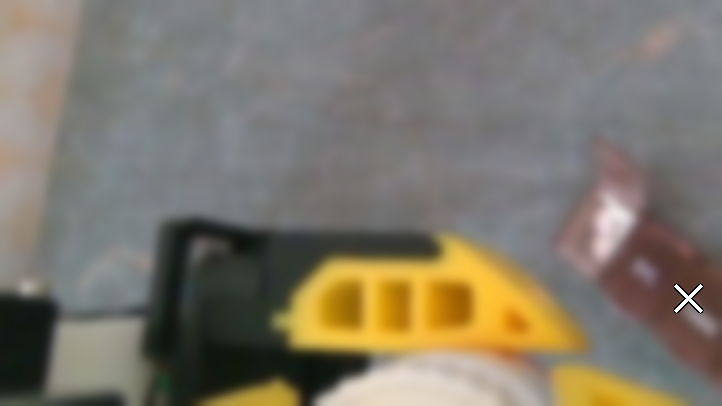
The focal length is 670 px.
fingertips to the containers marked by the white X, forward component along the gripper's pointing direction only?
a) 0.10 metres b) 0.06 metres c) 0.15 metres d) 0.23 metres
c
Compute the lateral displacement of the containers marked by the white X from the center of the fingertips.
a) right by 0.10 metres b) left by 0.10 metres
a
